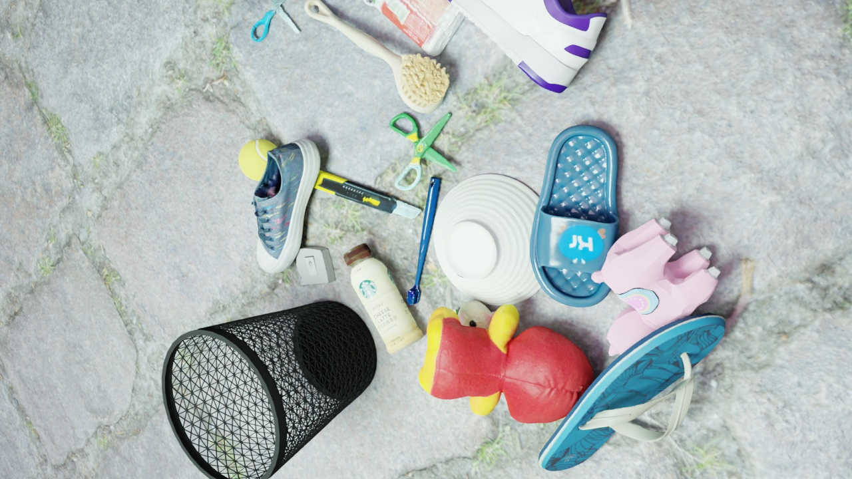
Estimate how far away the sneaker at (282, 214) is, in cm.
93.2
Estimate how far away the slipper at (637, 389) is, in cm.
69.8
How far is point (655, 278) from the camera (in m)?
0.645
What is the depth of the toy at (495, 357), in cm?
75.5
